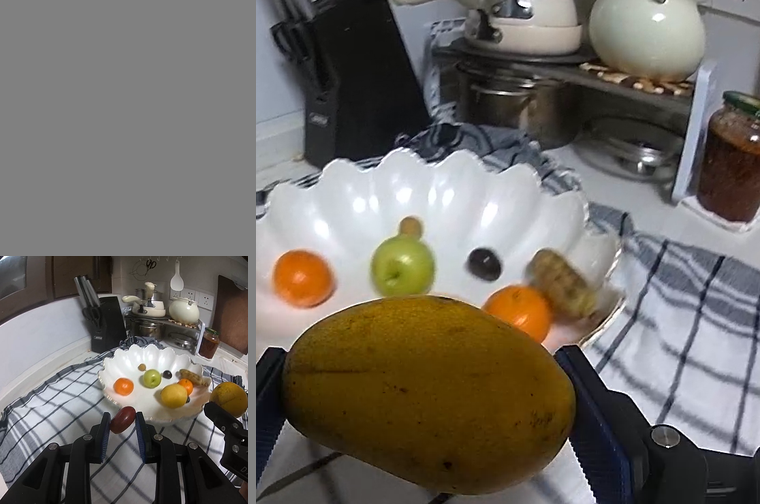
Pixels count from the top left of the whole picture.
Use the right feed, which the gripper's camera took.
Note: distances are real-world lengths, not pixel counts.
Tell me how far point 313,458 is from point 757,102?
556 mm

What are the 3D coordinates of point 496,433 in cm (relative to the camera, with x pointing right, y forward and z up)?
(-0.1, 8.3, -3.8)

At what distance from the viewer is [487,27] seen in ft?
1.67

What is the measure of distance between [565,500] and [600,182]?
1.330 feet

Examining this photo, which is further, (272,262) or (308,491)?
(272,262)

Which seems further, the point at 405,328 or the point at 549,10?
the point at 549,10

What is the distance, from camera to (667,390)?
0.901 ft

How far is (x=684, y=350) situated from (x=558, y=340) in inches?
4.50

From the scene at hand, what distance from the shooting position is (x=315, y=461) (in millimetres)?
204

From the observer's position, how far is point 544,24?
501 millimetres

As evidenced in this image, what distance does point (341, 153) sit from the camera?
18.51 inches

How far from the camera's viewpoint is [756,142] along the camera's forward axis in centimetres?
41.4

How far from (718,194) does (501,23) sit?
35.0 cm

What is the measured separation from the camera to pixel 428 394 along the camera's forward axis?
0.09m

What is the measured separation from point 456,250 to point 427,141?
20.2cm

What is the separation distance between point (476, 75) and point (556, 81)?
11.2 centimetres

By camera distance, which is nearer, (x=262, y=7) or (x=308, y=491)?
(x=308, y=491)

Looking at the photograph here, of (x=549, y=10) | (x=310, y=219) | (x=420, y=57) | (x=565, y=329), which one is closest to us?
(x=565, y=329)

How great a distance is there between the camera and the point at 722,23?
1.600 ft

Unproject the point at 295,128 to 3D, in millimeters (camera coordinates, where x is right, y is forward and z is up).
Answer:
(-284, 503, 171)

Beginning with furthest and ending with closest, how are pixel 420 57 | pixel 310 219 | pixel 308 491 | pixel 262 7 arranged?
pixel 420 57, pixel 262 7, pixel 310 219, pixel 308 491

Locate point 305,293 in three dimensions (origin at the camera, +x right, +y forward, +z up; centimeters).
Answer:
(-14.5, 27.7, -3.1)

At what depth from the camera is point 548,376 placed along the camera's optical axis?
0.312ft
